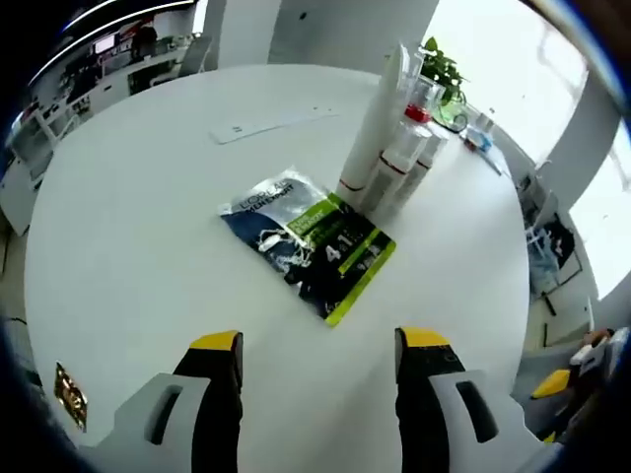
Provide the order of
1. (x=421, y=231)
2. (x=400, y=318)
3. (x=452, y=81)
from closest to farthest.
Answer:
(x=400, y=318) → (x=421, y=231) → (x=452, y=81)

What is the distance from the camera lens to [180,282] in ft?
0.485

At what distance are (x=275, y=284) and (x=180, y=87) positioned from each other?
0.670 meters

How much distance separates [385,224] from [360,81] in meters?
0.902

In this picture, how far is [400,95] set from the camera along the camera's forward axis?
0.415 feet

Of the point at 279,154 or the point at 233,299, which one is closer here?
the point at 233,299

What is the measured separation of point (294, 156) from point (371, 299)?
21.2 cm

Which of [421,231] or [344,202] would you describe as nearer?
[344,202]

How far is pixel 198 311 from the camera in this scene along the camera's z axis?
0.140 meters

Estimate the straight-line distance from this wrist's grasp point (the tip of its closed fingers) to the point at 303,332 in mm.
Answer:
40

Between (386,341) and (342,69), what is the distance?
1316 mm

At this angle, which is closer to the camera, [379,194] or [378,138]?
[378,138]

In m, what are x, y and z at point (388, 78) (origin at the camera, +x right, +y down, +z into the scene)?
(0.051, -0.115, 0.114)

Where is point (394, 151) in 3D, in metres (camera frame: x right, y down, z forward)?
(0.064, -0.073, 0.160)

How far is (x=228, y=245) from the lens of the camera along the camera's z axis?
0.179m

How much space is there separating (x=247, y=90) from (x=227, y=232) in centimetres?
45.1

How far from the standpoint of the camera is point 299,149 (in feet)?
0.953

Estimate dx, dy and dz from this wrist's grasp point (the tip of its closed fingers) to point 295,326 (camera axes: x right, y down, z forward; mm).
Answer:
(-16, 21, 30)

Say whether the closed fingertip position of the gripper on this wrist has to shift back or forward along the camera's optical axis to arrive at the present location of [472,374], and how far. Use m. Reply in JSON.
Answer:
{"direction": "back", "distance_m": 0.077}

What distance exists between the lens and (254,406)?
110mm

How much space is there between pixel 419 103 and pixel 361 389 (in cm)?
26.2

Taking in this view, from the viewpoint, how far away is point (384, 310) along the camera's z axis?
0.587 ft

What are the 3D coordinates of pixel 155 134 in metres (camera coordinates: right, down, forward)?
(-0.291, -0.181, 0.252)

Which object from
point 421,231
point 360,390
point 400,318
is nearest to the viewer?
point 360,390

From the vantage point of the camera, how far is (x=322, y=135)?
33.3 centimetres

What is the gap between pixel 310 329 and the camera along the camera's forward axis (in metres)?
0.156

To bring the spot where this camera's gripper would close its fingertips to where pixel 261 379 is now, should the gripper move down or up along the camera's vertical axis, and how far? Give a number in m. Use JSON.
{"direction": "down", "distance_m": 0.056}
